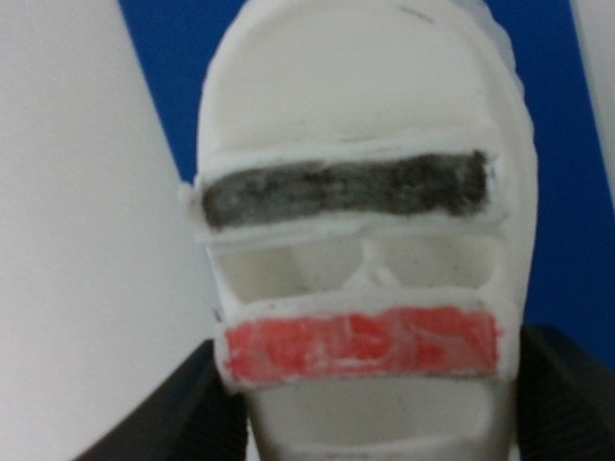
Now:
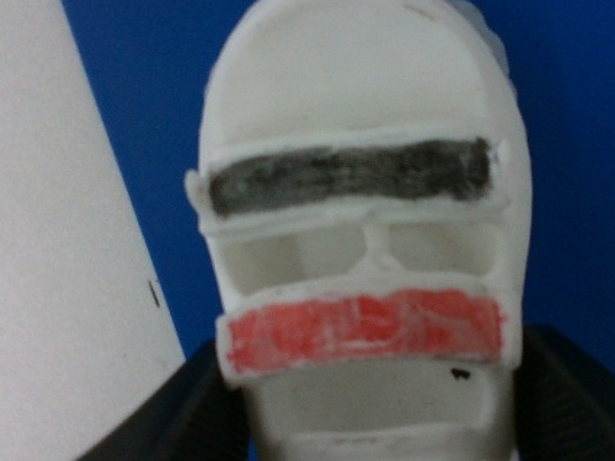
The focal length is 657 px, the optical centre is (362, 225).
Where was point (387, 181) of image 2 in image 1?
moved
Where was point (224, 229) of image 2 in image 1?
moved
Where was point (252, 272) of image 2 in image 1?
moved
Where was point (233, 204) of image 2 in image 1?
moved
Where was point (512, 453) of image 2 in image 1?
on the gripper
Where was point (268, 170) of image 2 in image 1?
moved
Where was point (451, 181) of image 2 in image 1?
moved
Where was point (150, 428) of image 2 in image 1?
on the gripper
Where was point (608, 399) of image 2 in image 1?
on the gripper
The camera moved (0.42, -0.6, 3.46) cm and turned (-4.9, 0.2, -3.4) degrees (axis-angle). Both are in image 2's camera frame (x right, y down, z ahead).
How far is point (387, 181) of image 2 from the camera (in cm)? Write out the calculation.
In image 1: it moved, so can't triangulate
Depth by eye ≈ 9.0 cm
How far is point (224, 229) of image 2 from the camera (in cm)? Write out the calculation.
In image 1: it moved, so can't triangulate
Depth by eye ≈ 9.5 cm
